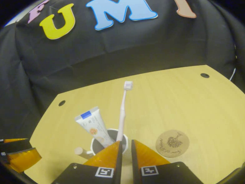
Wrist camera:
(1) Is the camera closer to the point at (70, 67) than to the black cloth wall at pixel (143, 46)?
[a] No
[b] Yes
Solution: a
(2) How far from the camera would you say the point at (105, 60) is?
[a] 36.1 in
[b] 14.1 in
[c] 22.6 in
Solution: c
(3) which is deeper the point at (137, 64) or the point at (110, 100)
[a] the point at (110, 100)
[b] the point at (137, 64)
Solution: b
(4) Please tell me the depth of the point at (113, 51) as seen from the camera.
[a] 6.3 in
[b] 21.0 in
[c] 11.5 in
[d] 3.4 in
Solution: b
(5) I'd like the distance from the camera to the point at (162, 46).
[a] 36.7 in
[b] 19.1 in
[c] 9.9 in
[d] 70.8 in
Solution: b
